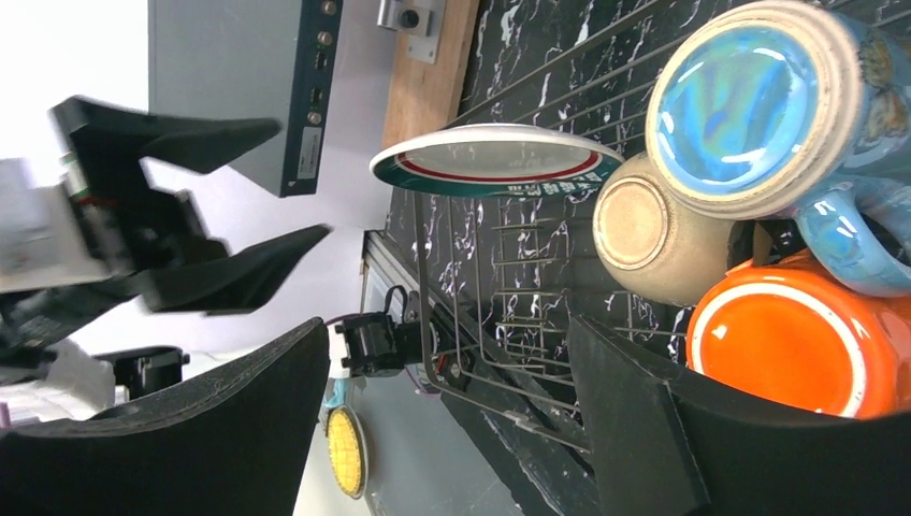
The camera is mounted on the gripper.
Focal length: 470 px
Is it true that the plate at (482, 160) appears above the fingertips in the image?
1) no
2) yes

2

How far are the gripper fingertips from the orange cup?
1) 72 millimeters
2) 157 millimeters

2

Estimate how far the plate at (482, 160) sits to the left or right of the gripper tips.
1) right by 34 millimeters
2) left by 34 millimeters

1

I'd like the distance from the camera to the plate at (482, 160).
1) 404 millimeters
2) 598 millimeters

1

